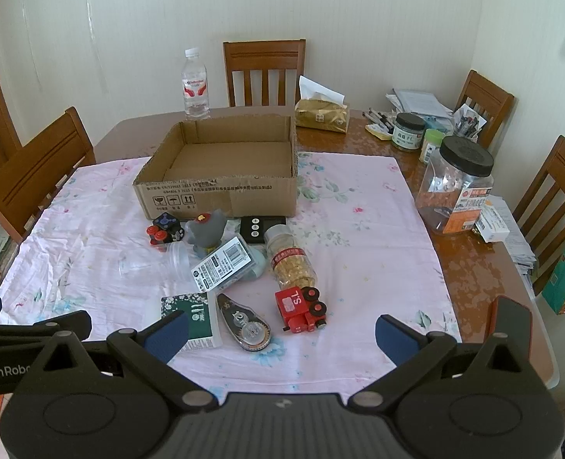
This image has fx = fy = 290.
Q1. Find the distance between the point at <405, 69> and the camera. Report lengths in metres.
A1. Its depth is about 1.266 m.

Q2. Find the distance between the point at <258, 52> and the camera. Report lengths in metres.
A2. Its depth is about 1.187 m.

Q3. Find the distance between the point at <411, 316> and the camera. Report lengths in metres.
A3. Its depth is about 0.329 m.

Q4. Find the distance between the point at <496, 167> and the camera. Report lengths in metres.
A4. Its depth is about 1.101 m.

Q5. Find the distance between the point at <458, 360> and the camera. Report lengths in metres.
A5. Its depth is about 0.073 m.

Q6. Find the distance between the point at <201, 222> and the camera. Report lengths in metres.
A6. Its depth is about 0.353 m.

